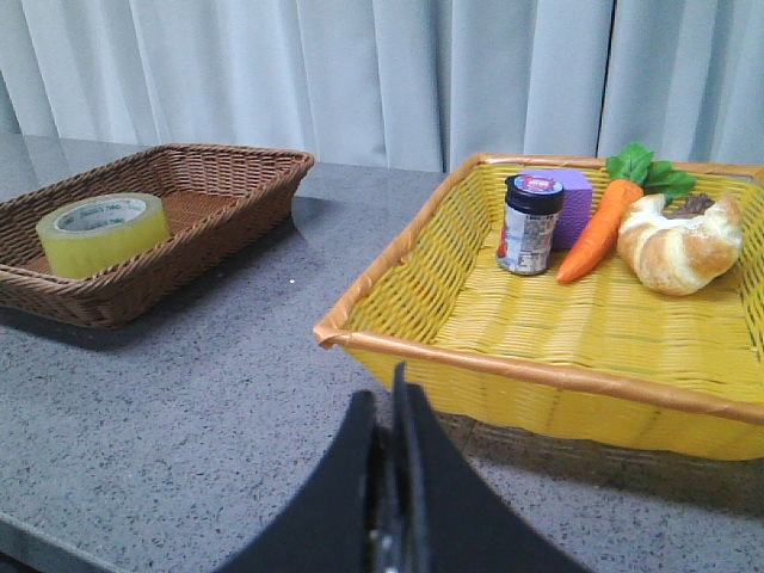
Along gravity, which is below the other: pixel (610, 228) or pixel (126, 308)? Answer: pixel (126, 308)
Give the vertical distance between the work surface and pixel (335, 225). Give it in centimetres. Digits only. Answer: 0.0
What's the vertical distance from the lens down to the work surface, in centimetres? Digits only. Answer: 26.2
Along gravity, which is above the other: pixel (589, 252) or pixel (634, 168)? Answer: pixel (634, 168)
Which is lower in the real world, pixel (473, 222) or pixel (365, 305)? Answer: pixel (473, 222)
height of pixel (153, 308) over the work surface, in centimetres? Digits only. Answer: 0.0
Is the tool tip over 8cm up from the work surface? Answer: Yes
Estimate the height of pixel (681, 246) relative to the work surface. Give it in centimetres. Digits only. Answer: 5.6
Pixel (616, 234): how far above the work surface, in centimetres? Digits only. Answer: 3.5
